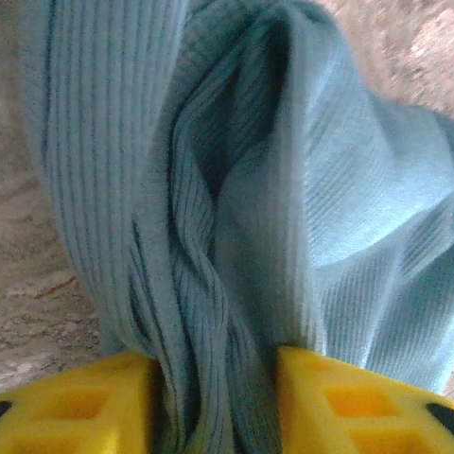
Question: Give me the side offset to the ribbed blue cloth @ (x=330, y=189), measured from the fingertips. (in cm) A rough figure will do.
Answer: My estimate is 3 cm to the right.

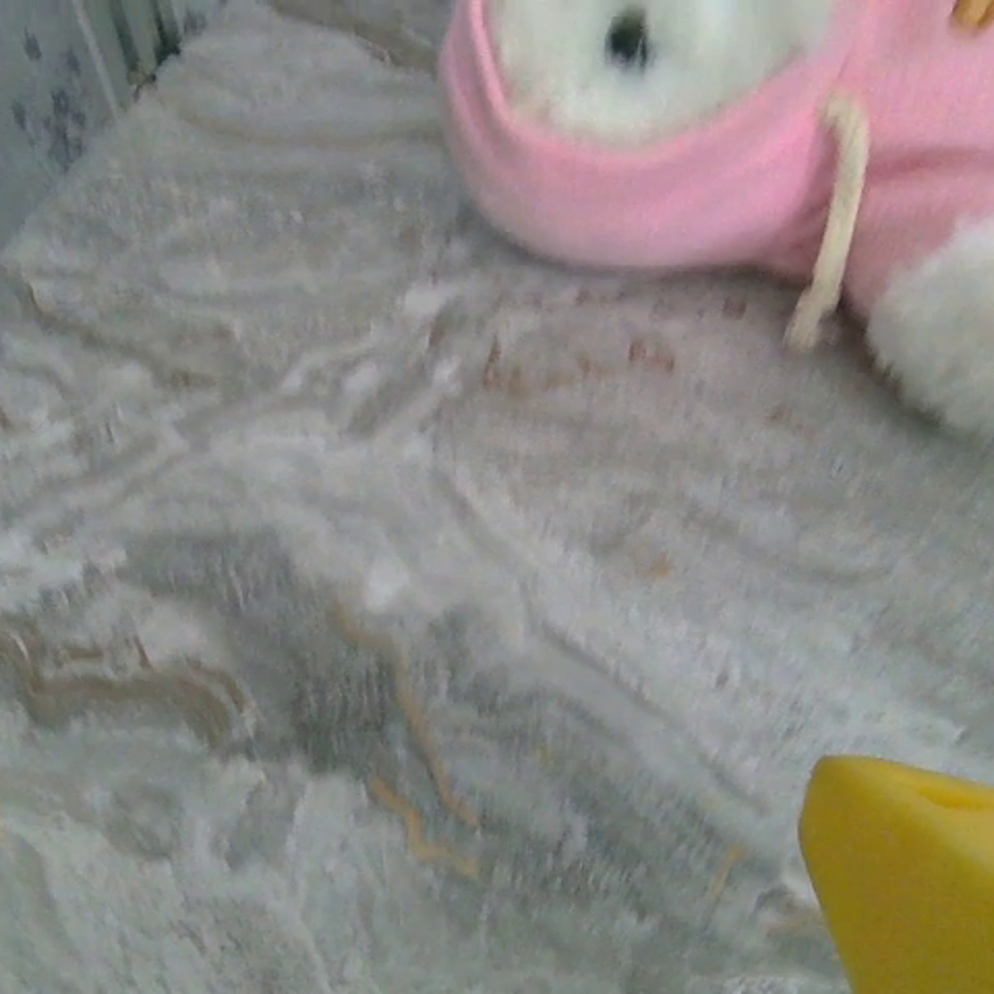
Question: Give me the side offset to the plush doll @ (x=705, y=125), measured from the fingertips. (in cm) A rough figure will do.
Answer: My estimate is 8 cm to the right.

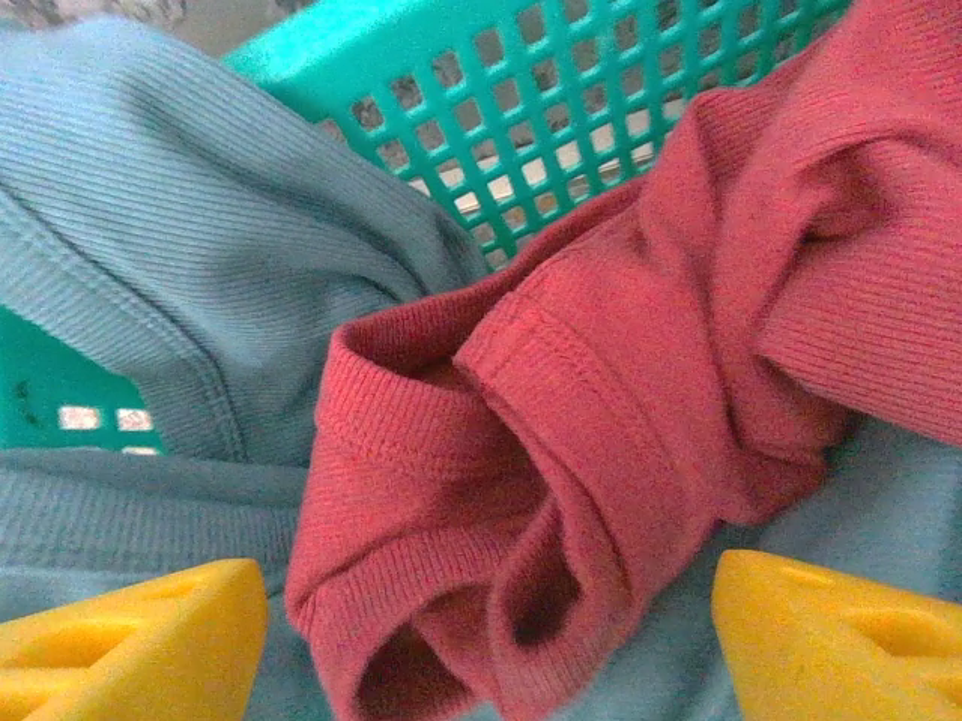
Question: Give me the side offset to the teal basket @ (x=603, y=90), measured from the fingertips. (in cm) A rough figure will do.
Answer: My estimate is 3 cm to the right.

